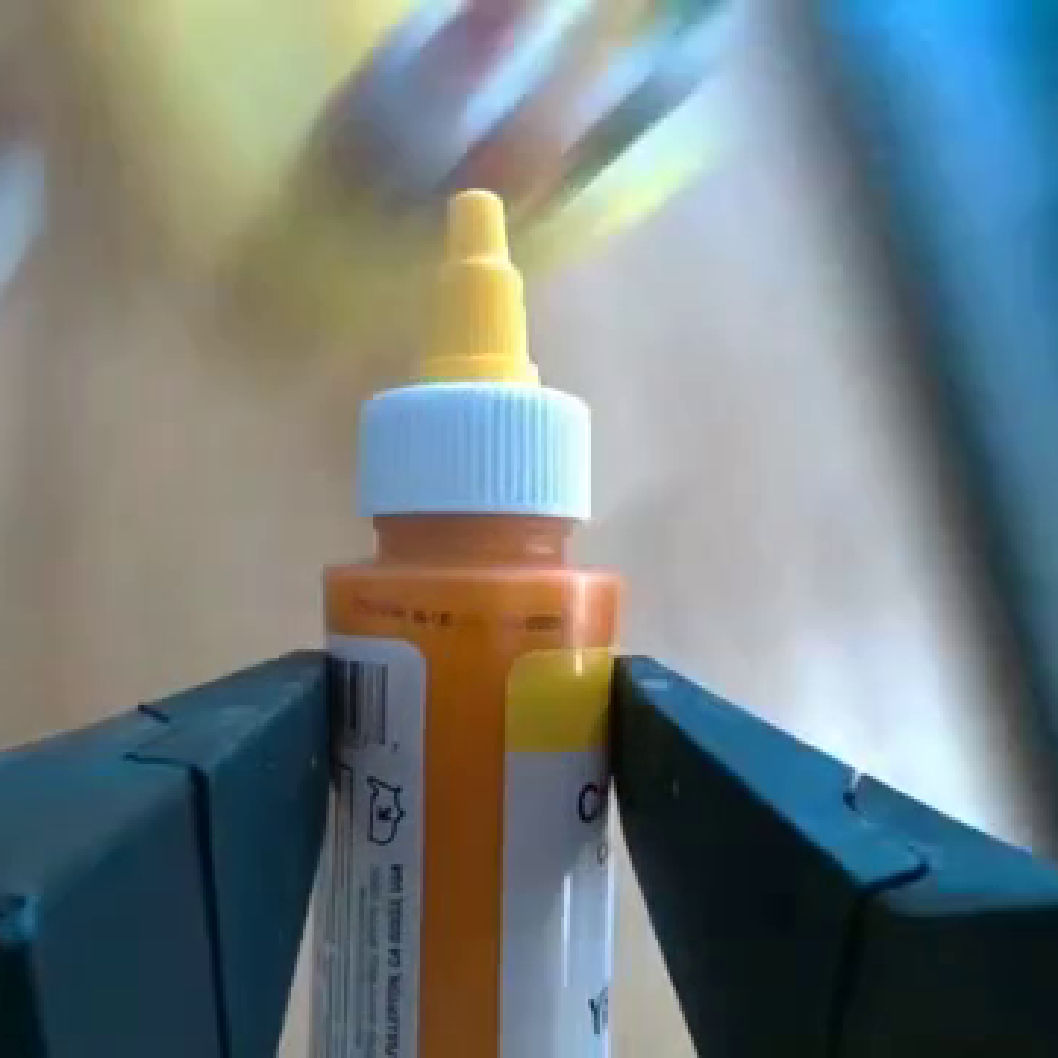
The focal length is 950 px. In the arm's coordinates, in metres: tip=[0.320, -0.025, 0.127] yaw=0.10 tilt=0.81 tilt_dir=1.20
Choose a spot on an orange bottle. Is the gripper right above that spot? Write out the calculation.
Orange bottle: pixel (468, 636)
Going straight down, the gripper lands at: (483, 693)
Gap right in the picture ≈ -0.011 m
Gap up in the picture ≈ 0.002 m
Picture right, in the arm's axes = (cos(yaw), sin(yaw)) = (cos(0.10), sin(0.10)) = (0.995, 0.100)
Picture up, in the arm's axes = (-sin(yaw), cos(yaw)) = (-0.100, 0.995)
Move = gap right × picture right + gap up × picture up = -0.011 × (0.995, 0.100) + 0.002 × (-0.100, 0.995) = (-0.011, 0.001) m
Goal = tip + move = (0.320, -0.025) + (-0.011, 0.001) = (0.309, -0.024) m
Length of the move = √((-0.011)² + 0.001²) = 0.011 m
Lined up (within 0.02 m)? 0.011 < 0.02, so yes
